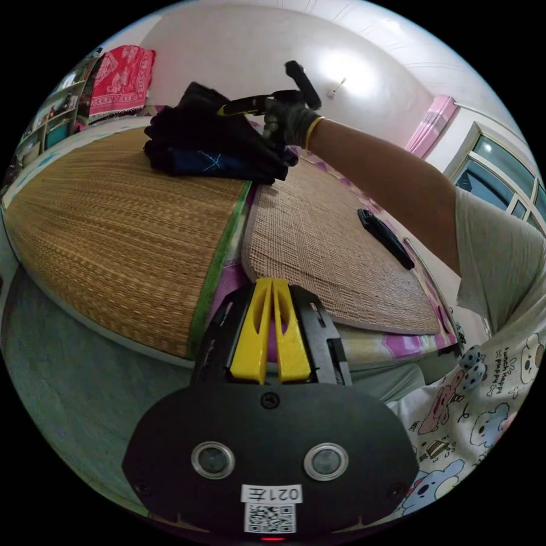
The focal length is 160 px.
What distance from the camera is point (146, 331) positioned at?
12.1 cm

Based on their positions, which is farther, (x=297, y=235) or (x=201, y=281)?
(x=297, y=235)

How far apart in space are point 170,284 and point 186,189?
23.2 centimetres

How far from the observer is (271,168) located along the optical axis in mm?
419

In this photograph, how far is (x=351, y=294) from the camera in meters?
0.316

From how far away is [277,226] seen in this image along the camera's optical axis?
1.129 feet

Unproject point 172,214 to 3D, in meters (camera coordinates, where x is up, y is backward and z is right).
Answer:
(0.102, -0.219, -0.171)

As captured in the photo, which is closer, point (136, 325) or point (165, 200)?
point (136, 325)

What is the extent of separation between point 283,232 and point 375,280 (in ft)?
0.975

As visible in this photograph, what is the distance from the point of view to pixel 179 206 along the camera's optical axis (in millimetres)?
238

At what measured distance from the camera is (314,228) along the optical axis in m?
0.423

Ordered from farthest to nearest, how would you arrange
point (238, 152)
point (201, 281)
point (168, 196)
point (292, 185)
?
point (292, 185), point (238, 152), point (168, 196), point (201, 281)

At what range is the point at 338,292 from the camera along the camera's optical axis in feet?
0.982

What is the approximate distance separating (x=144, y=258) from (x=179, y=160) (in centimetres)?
25.5

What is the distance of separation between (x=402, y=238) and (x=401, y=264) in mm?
1013

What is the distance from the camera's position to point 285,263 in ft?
0.914

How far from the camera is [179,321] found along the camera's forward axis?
0.144 m

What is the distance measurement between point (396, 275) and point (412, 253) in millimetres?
986

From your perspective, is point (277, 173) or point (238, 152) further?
point (277, 173)

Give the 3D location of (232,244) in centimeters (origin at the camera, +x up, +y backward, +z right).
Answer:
(5.4, -26.0, -7.3)

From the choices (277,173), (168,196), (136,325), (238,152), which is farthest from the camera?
(277,173)

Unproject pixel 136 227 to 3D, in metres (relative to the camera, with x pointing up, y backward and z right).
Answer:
(0.074, -0.176, -0.206)

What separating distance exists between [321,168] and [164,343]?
2075 millimetres
